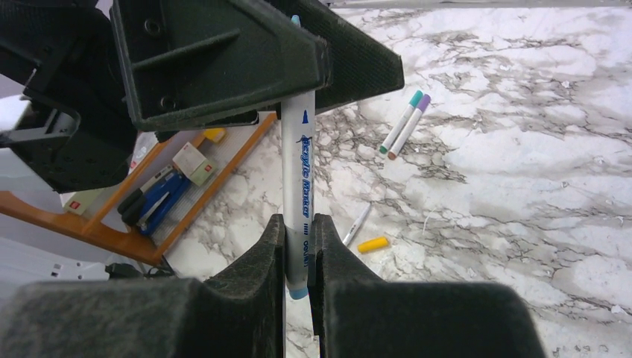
How far away from the viewer does the spot at (153, 27) sit? Use a full sentence.
In camera coordinates, the spot at (153, 27) has a depth of 0.125 m.

If I'm looking through this camera, how far away is the spot at (199, 231)? Use a full sentence.
The spot at (199, 231) has a depth from the camera of 0.629 m.

Which has the lower depth value, the spot at (563, 231) or the spot at (235, 51)? Use a full sentence.
Between the spot at (563, 231) and the spot at (235, 51), the one closer to the camera is the spot at (235, 51).

The spot at (560, 144) — depth? Use a full sentence.
The spot at (560, 144) is at a depth of 0.384 m.

How far back from the lens is the spot at (144, 33)? Use a full sentence.
The spot at (144, 33) sits 0.123 m from the camera.

Measure how far the spot at (560, 144) and the spot at (563, 231) are from each other. Use a full sentence.
The spot at (563, 231) lies at a distance from the spot at (560, 144) of about 0.113 m.

In this photo, does the spot at (320, 237) lie less than 0.3 m from the point the shot was taken from? (Y/N)
Y

